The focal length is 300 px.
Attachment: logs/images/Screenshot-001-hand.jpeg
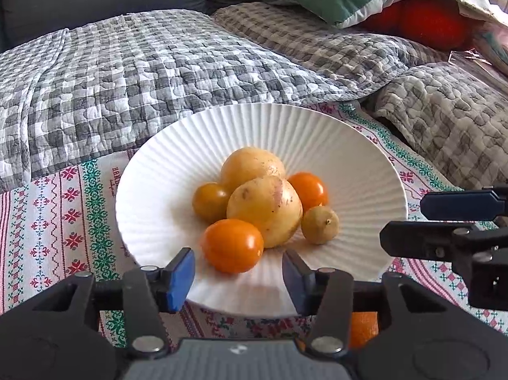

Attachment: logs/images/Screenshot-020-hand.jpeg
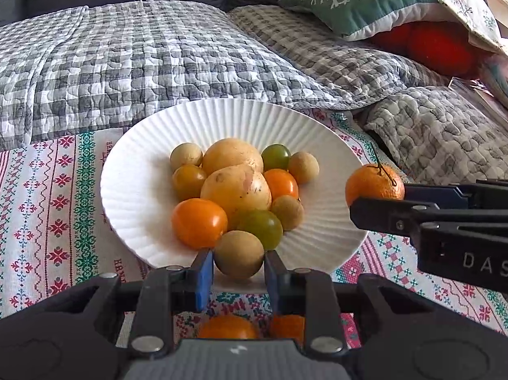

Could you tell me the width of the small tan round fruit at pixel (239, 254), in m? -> It's about 0.025m across.
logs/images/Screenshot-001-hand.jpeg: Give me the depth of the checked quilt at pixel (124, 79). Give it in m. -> Roughly 0.309m.
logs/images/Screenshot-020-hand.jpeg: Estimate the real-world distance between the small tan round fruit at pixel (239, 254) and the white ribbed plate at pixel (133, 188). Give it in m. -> That's roughly 0.115m.
